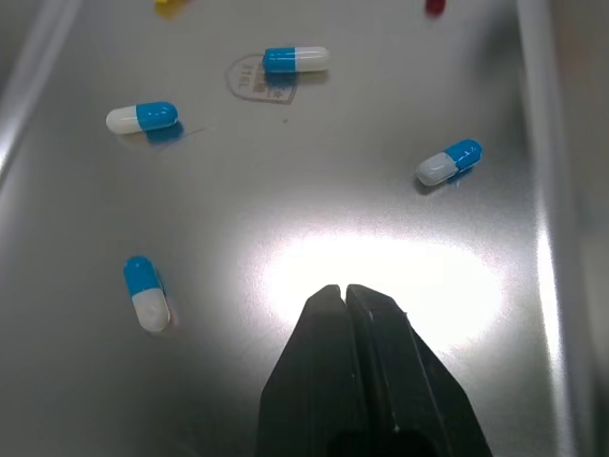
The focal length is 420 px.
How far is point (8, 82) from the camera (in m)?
0.13
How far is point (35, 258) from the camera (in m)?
0.11
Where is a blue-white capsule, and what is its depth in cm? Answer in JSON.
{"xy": [142, 279], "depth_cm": 10.4}
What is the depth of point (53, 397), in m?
0.10
